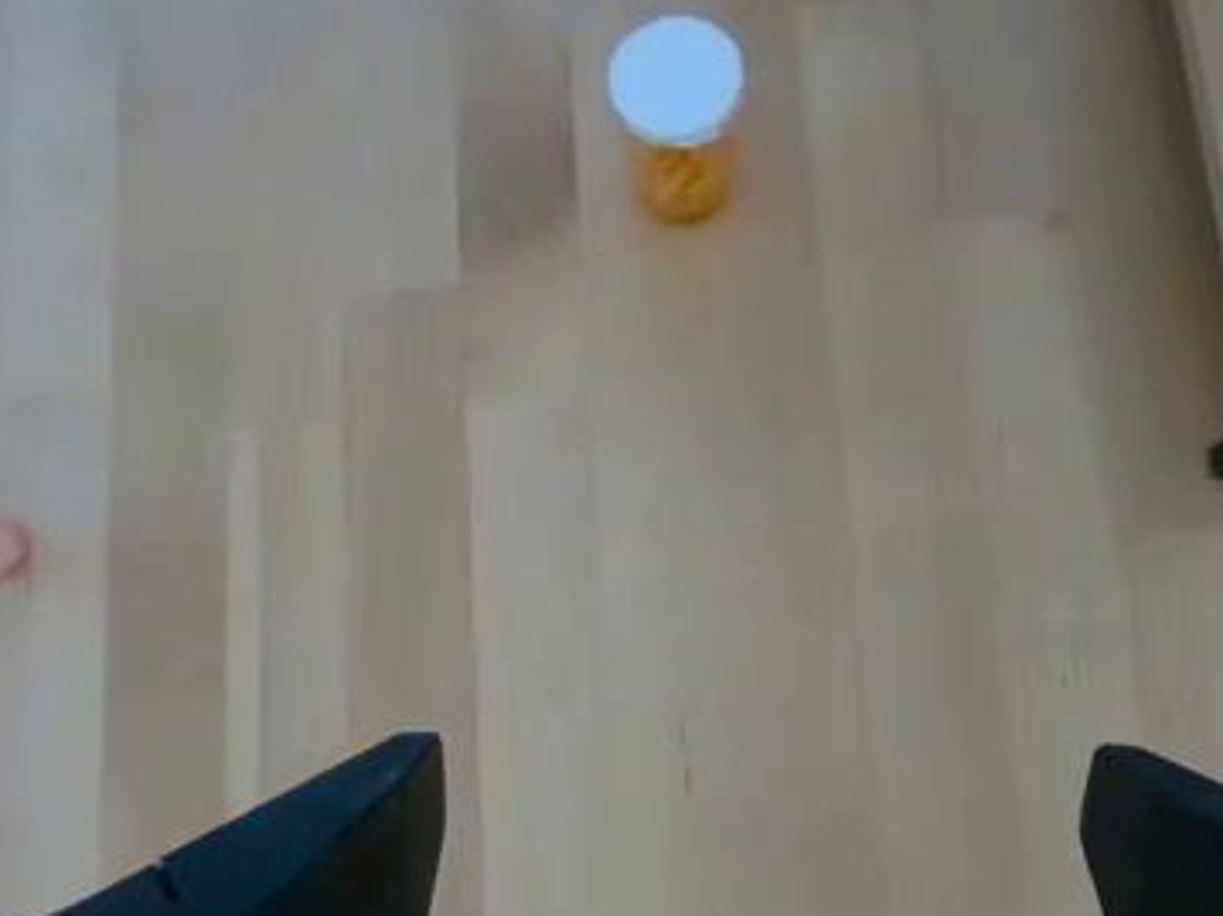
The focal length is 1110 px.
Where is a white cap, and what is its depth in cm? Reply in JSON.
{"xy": [676, 76], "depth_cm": 36.7}
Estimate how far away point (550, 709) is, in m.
0.401
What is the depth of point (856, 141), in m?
0.434
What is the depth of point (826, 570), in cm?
40.4
